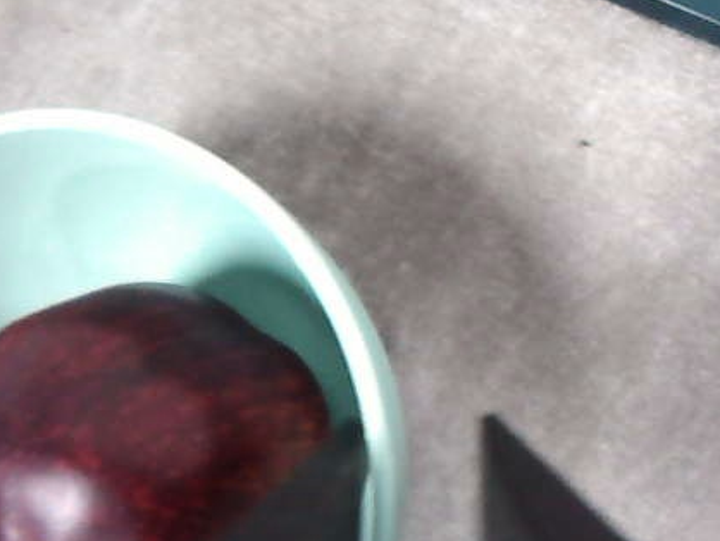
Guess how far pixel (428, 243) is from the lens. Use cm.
16.2 centimeters
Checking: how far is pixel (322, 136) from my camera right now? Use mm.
172 millimeters
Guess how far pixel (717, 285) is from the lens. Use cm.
14.3 centimeters
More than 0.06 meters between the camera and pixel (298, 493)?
yes
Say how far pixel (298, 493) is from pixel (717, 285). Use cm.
9.1 centimeters
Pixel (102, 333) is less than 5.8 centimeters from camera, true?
no
